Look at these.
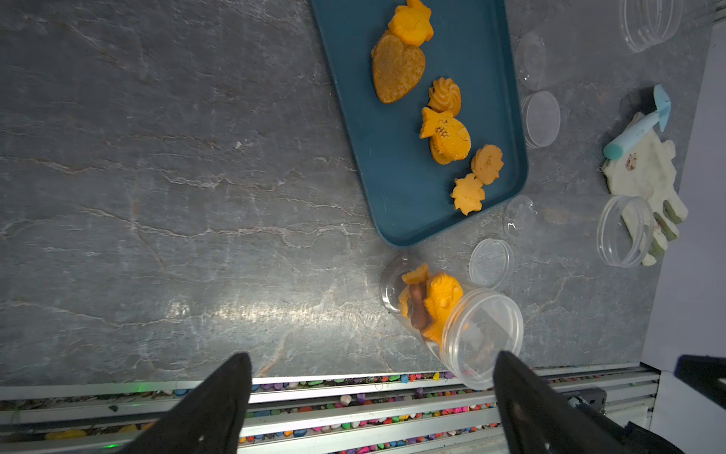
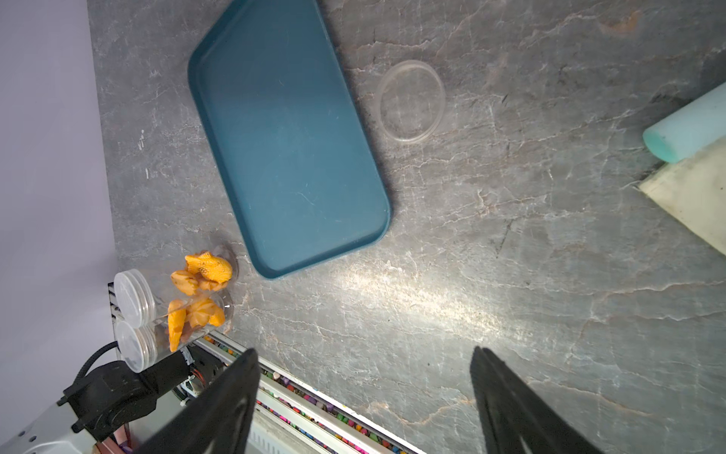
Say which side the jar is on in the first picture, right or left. right
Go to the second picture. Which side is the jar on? left
